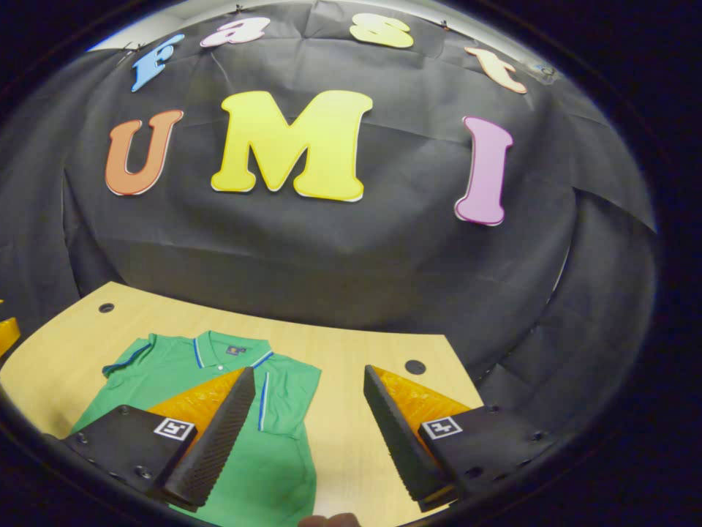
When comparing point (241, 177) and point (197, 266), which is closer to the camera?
point (241, 177)

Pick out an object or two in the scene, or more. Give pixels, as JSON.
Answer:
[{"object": "green polo shirt", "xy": [269, 468]}]

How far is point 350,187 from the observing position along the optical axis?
47.9 cm

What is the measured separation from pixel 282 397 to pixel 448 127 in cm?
72.7

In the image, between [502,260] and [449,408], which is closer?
[449,408]

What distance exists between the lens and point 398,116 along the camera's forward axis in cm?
42.3

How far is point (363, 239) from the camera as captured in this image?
52.0 centimetres

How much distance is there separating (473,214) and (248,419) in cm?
65.0

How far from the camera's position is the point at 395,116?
0.424 m

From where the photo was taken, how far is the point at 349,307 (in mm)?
590

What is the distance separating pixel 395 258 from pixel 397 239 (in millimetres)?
49

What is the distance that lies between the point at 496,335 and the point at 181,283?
39.41 inches

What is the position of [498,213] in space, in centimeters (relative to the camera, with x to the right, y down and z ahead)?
(37.6, -14.0, 48.9)

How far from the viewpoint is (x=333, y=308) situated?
589mm

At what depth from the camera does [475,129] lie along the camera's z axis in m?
0.412

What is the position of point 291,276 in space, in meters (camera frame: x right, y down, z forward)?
(-0.142, 0.035, 0.546)

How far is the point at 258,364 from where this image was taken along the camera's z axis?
1.332 ft

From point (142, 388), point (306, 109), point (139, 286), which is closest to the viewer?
point (142, 388)
